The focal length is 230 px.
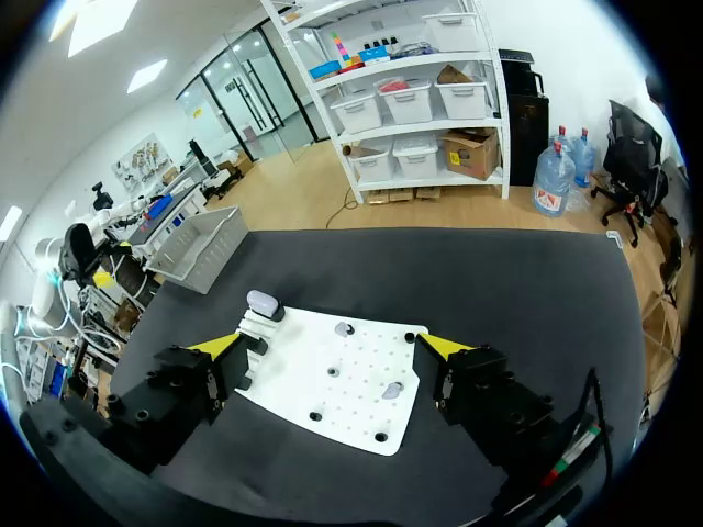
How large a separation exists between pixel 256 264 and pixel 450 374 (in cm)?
46.8

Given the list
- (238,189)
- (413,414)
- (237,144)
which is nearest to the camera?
(413,414)

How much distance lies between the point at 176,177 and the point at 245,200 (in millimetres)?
1926

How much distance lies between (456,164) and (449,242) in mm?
1310

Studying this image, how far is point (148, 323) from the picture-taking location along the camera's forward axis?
0.499 m

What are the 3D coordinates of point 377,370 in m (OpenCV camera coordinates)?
(0.045, 0.132, 0.243)

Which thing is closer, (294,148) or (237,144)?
(294,148)

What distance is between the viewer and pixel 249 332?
0.349 meters

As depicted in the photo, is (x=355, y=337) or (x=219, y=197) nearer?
(x=355, y=337)

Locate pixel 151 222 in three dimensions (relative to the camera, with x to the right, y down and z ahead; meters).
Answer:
(-1.556, -0.280, 1.459)

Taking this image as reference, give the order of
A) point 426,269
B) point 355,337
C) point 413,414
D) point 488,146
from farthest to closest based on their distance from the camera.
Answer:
point 488,146
point 426,269
point 355,337
point 413,414

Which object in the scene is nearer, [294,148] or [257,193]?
[257,193]

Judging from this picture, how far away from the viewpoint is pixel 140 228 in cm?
156.4

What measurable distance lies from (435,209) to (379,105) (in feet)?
2.565

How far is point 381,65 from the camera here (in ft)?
3.125

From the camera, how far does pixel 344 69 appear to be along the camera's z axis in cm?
108.2

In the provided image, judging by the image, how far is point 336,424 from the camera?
0.211 meters

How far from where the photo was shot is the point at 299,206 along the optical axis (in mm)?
2122

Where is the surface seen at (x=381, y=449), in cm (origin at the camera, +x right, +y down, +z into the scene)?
(4.5, 20.1, 17.5)

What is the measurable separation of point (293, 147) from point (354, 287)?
3.755m

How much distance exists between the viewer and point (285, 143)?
3.405 m

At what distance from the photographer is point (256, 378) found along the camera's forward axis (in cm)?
28.6

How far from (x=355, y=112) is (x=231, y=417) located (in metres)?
1.518
